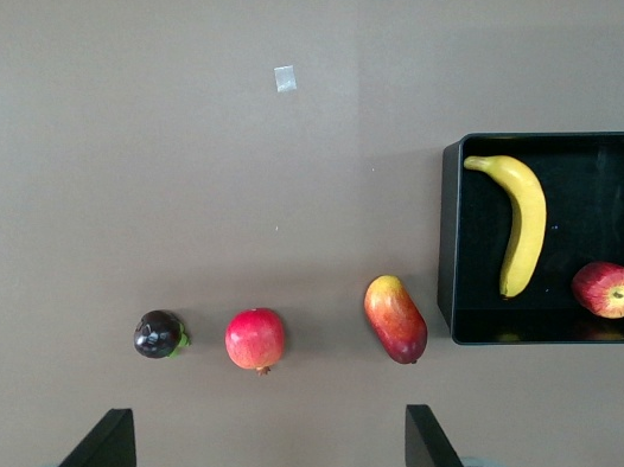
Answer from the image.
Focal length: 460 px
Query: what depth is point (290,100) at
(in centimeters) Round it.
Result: 59 centimeters
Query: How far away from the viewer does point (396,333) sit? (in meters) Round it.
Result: 0.58 meters
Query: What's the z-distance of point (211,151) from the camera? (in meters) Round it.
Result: 0.60 meters
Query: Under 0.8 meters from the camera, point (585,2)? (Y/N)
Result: Y
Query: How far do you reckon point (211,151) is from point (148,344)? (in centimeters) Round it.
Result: 26 centimeters
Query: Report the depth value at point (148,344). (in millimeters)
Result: 584 millimeters
